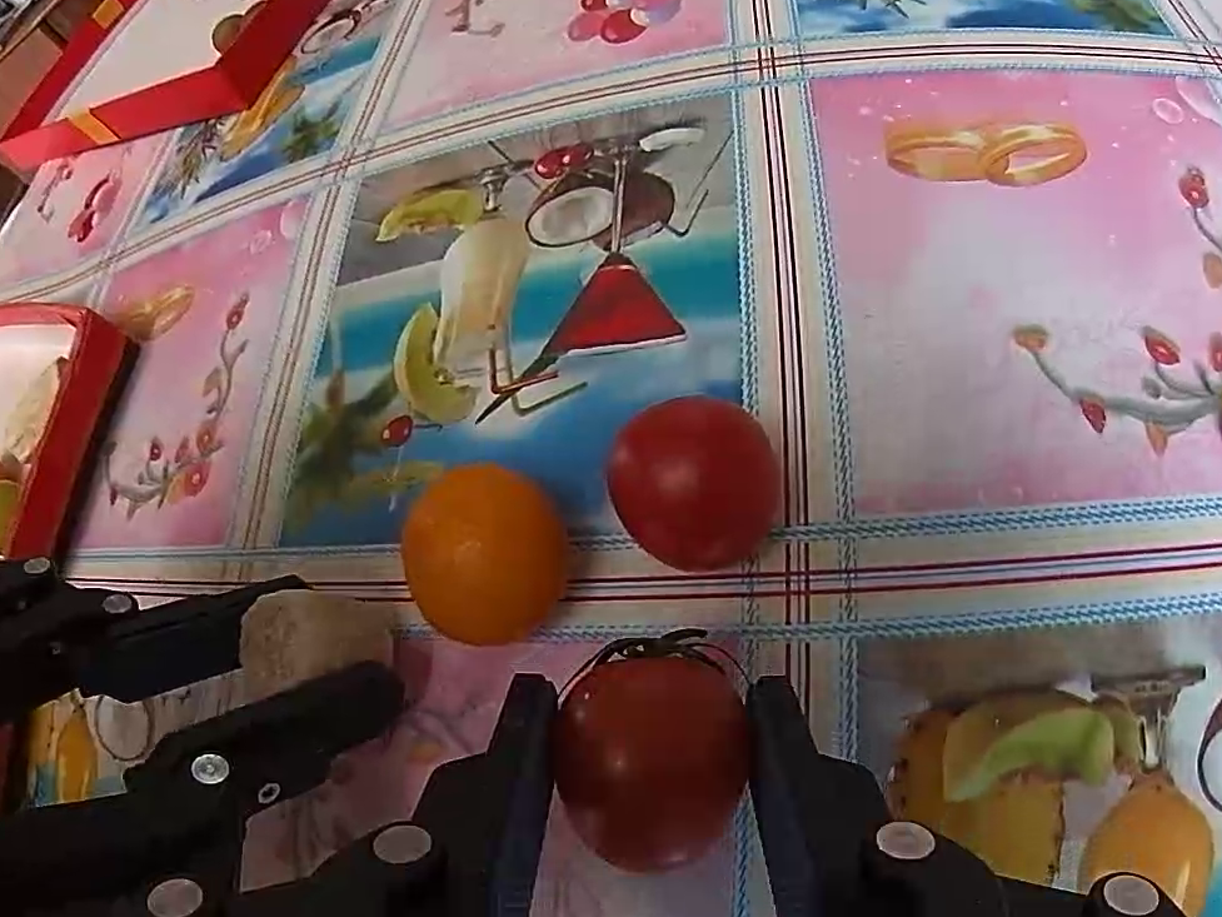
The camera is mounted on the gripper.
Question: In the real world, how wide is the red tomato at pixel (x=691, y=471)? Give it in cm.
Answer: 3.1

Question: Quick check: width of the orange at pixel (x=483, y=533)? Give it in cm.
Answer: 3.3

